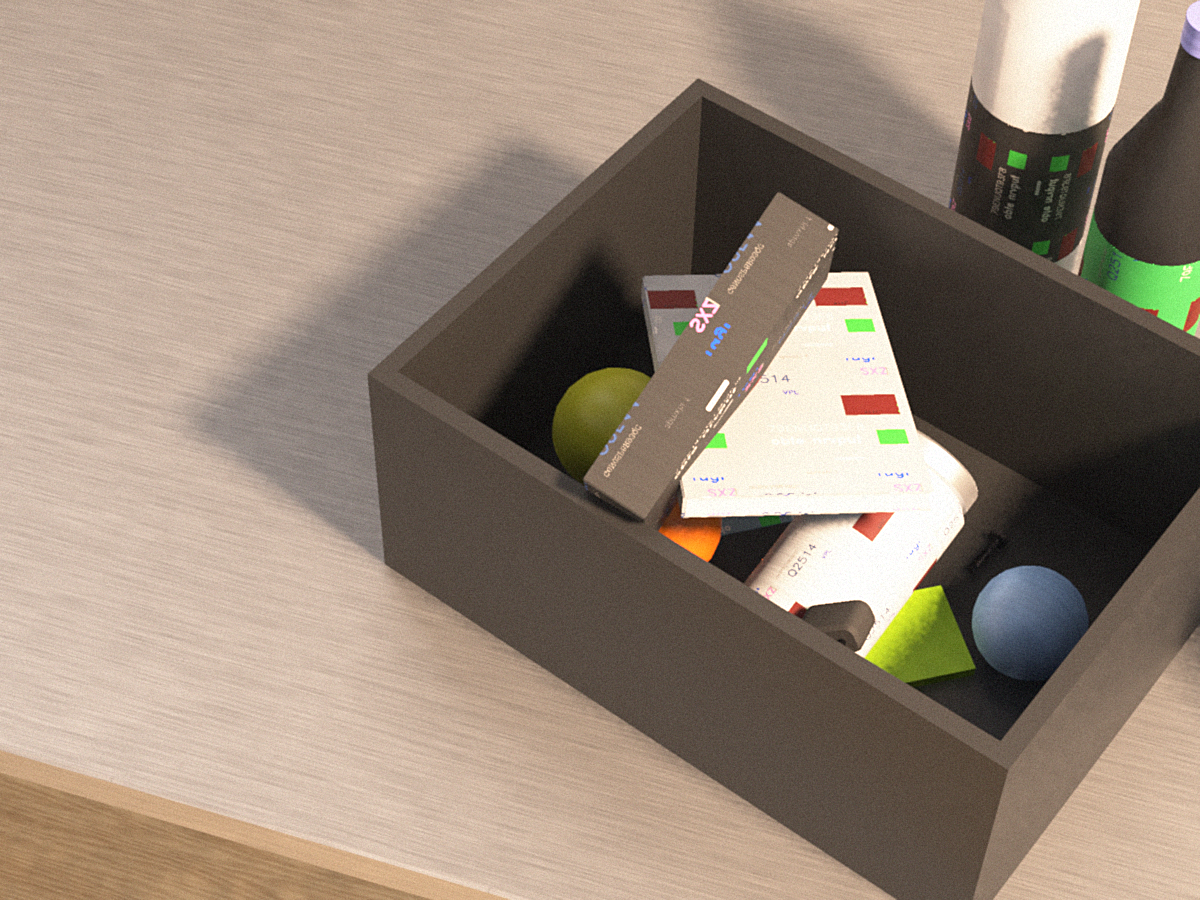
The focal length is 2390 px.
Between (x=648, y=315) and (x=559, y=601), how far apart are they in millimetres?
176

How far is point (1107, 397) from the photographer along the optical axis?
1.363 meters

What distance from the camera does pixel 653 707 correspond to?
1311 mm

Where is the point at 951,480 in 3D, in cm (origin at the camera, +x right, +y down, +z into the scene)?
(19.5, 1.7, 132.6)

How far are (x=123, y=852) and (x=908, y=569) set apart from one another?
3.417 ft

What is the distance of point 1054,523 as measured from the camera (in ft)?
4.701

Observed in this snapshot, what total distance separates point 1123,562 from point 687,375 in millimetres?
346

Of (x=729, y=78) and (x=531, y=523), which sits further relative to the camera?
(x=729, y=78)

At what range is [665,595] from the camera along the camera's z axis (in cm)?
122.7

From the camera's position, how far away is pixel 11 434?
1.469m

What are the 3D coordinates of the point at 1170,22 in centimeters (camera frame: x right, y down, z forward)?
(41.2, -30.9, 173.0)

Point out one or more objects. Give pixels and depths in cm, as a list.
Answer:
- book (804, 413): 129.2 cm
- box (715, 361): 122.1 cm

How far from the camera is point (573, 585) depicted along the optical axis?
1282mm

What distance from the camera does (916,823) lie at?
47.70 inches

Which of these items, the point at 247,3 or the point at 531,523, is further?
the point at 247,3

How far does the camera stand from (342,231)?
158.4 cm

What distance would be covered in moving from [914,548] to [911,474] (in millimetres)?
72

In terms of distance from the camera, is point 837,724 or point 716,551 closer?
point 837,724
